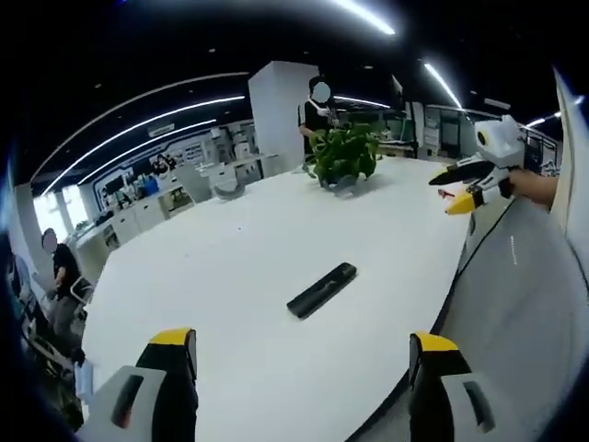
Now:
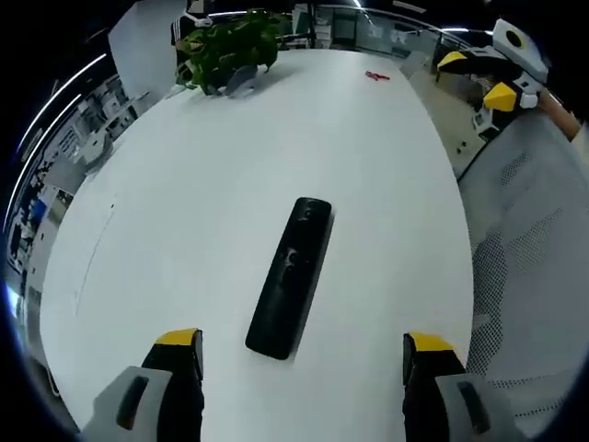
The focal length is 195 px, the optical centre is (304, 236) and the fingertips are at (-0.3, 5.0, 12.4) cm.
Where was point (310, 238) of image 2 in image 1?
[340, 279]
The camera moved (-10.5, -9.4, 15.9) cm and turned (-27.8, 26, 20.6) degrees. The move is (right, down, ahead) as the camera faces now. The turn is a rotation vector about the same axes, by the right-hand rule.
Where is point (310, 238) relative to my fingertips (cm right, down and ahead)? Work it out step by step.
In image 1: (340, 279)
Lens distortion: small
Corrected for the turn = (340, 279) rotated by (27.8, -26, -20.6) degrees = (245, 183)
Shift in x = 245 - 310 = -65 px
Pixels from centre = 245 - 304 = -59 px
Depth = (focal length × move right - pixels from centre × move ahead) / shift = (195 × (-10.5) - (-59) × 15.9) / (-65) = (-2047.5 - (-938.1)) / (-65) = -1109.4 / (-65) = 17.1 cm
Right of the camera = (x - centre x) × depth / focal length = (310 - 304) × 17.1 / 195 = 0.5 cm
Down from the camera = (y - centre y) × depth / focal length = (238 - 236) × 17.1 / 195 = 0.2 cm
From the fingertips = (right, down, depth) - fingertips = (0.5, 0.2, 17.1) - (-0.3, 5.0, 12.4) = (0.8, -4.8, 4.7) cm
Is that point where the fingertips would close? no
